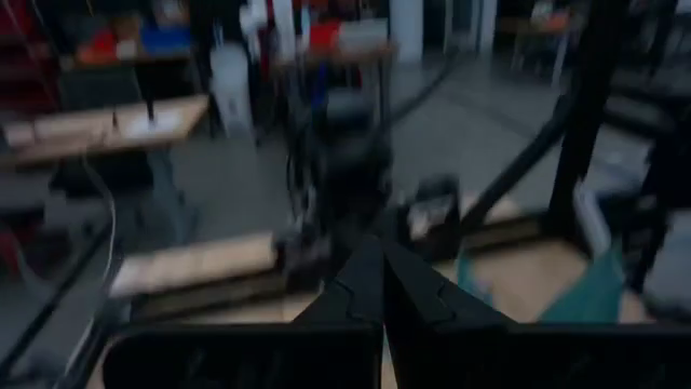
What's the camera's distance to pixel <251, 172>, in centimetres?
Somewhere near 289.0 cm.
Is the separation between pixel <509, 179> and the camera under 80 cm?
Yes.
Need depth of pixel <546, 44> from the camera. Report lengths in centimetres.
That's 434.2 cm.
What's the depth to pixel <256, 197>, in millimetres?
I'd estimate 2529 mm.
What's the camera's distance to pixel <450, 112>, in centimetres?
The depth is 371.7 cm.
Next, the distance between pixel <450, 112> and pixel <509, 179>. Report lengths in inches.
~134.9 in
